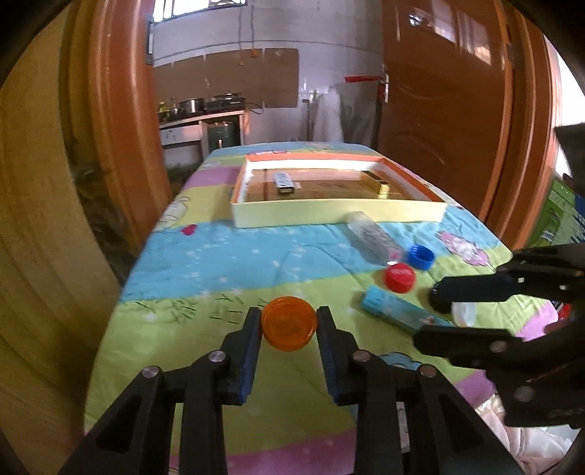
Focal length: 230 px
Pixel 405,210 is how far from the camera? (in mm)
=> approximately 266 mm
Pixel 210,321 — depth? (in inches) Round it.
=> approximately 6 in
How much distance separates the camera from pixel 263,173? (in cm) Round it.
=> approximately 42 cm
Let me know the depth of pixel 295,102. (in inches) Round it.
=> approximately 72 in
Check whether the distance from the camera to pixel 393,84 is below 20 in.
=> no
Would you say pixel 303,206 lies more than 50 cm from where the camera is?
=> no
